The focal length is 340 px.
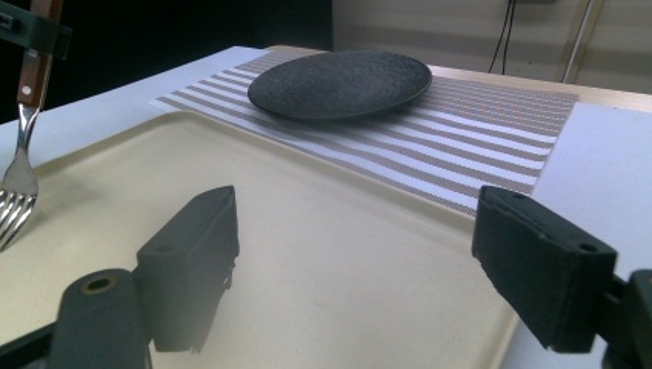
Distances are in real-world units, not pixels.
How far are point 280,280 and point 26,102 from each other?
229mm

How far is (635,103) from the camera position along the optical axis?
13.64 inches

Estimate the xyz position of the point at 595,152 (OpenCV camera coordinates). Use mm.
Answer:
(210, -24, 257)

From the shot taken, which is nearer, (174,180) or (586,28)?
(174,180)

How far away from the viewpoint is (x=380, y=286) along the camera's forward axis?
0.178 m

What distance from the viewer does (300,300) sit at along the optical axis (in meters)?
0.177

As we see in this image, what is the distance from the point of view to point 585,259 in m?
0.061

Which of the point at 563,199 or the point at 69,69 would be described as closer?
the point at 563,199

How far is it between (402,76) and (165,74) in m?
0.387

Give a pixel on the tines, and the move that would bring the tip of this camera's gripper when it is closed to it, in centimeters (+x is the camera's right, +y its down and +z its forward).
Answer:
(16, 202), offset (-24.3, 0.7, 14.0)

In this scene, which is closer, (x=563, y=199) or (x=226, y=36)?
(x=563, y=199)

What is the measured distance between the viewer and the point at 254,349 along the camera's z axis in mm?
157

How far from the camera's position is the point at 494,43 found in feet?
4.260

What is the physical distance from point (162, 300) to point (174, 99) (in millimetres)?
434

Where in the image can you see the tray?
(308, 231)

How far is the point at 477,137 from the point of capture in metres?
0.292

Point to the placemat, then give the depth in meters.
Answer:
(462, 139), 0.293 meters

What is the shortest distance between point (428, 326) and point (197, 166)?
0.227m

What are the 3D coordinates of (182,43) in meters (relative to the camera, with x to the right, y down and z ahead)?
(-0.373, -0.366, 0.867)

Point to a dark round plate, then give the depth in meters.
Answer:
(339, 83), 0.407 meters

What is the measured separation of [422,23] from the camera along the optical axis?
139.1cm
